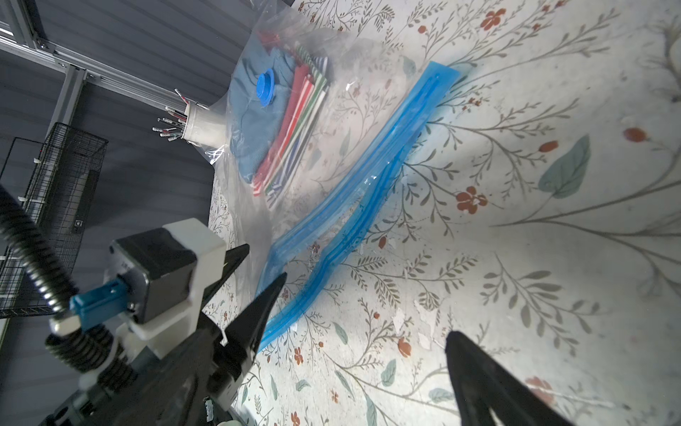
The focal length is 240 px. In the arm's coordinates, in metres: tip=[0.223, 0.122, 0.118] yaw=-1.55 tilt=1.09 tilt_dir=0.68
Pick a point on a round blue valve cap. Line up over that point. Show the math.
Round blue valve cap: pixel (266, 80)
Where the gripper would land: (453, 324)
Error right in the picture: about -0.189 m
Error up in the picture: about 0.286 m
Picture right, in the arm's axes = (cos(yaw), sin(yaw)) = (cos(-1.55), sin(-1.55)) = (0.021, -1.000)
Picture up, in the arm's axes = (-sin(yaw), cos(yaw)) = (1.000, 0.021)
Move = error right * picture right + error up * picture up = -0.189 * (0.021, -1.000) + 0.286 * (1.000, 0.021) = (0.282, 0.195) m
New position = tip + move = (0.223, 0.122) + (0.282, 0.195) = (0.505, 0.317) m
Length of the move = sqrt(0.282^2 + 0.195^2) = 0.343 m
Already lined up (within 0.02 m)? 0.343 >= 0.02, so no
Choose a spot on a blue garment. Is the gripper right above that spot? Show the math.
Blue garment: pixel (256, 120)
Where the gripper would land: (453, 324)
Error right in the picture: about -0.247 m
Error up in the picture: about 0.263 m
Picture right, in the arm's axes = (cos(yaw), sin(yaw)) = (cos(-1.55), sin(-1.55)) = (0.021, -1.000)
Picture up, in the arm's axes = (-sin(yaw), cos(yaw)) = (1.000, 0.021)
Move = error right * picture right + error up * picture up = -0.247 * (0.021, -1.000) + 0.263 * (1.000, 0.021) = (0.258, 0.253) m
New position = tip + move = (0.223, 0.122) + (0.258, 0.253) = (0.481, 0.375) m
Length of the move = sqrt(0.258^2 + 0.253^2) = 0.361 m
Lined up (within 0.02 m)? 0.361 >= 0.02, so no
